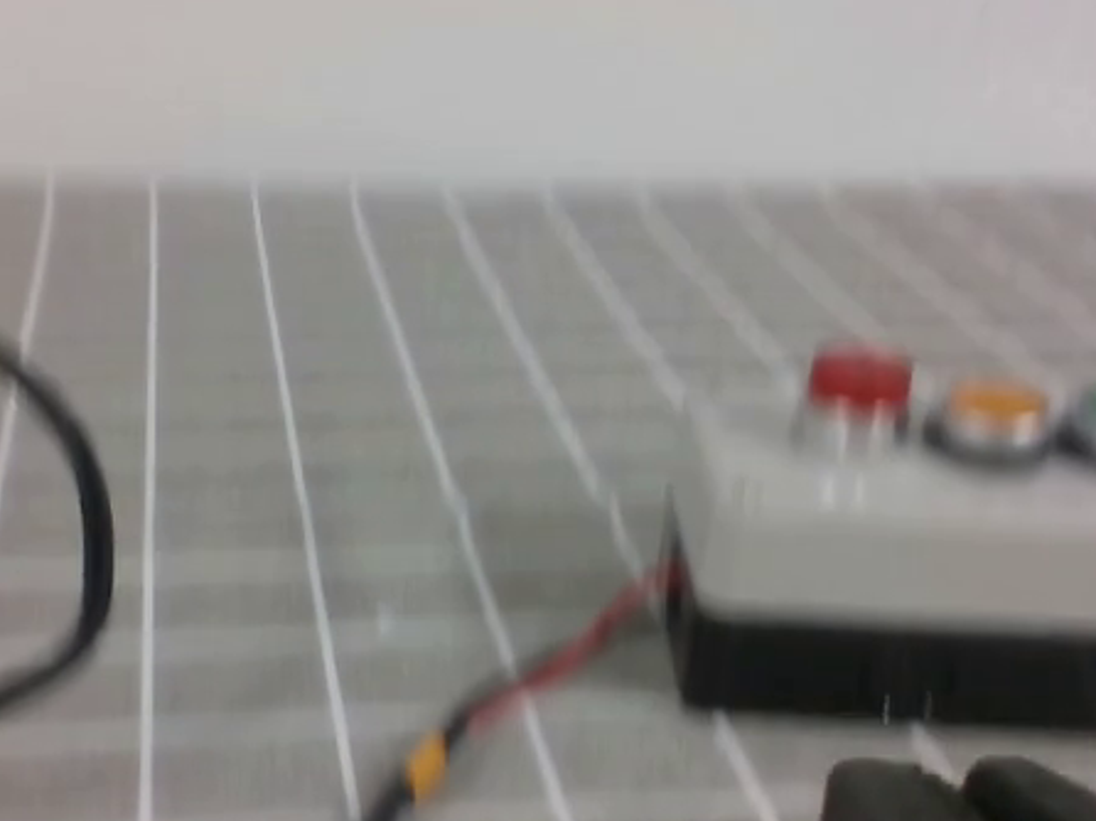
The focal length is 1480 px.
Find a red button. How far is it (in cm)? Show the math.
Pixel: (853, 377)
Endpoints: (809, 372), (909, 383)
Apparent span = sqrt((909 - 809)**2 + (383 - 372)**2) = 101 px
Actual span ~ 2.3 cm
Distance = focal length * actual span / apparent span = 1480 * 2.3 / 101 = 33.7 cm
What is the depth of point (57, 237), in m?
0.677
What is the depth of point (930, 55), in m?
0.743
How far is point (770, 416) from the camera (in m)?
0.386
